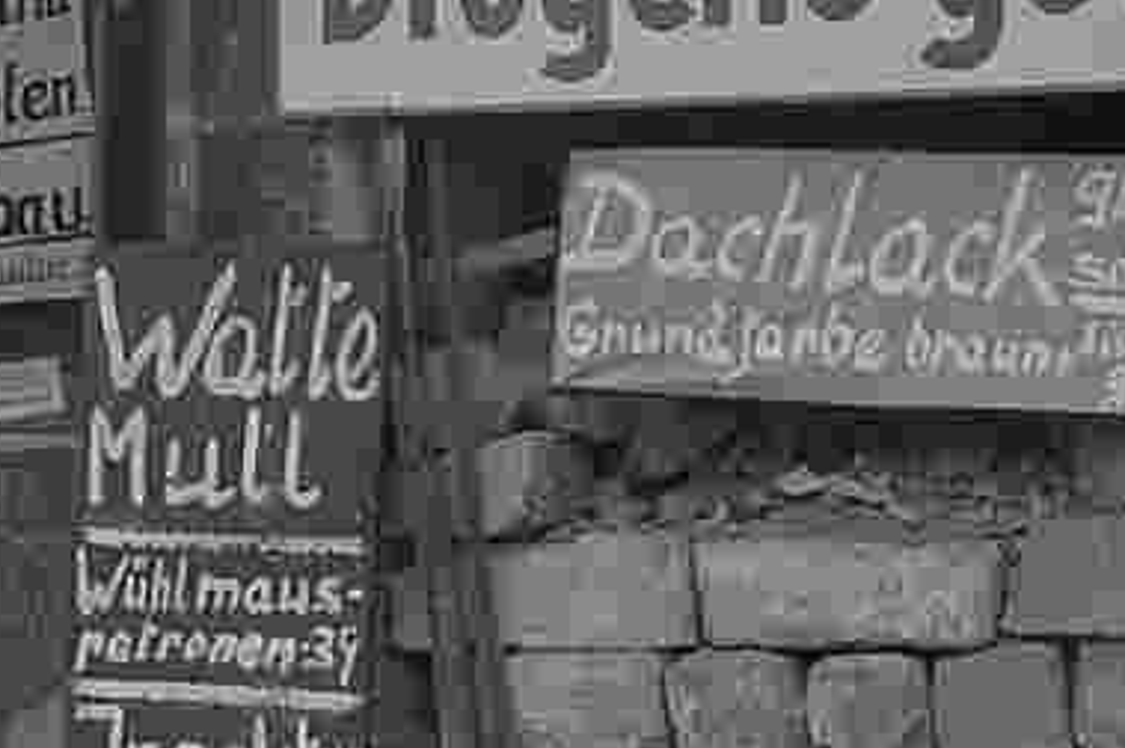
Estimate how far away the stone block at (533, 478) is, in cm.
655.5
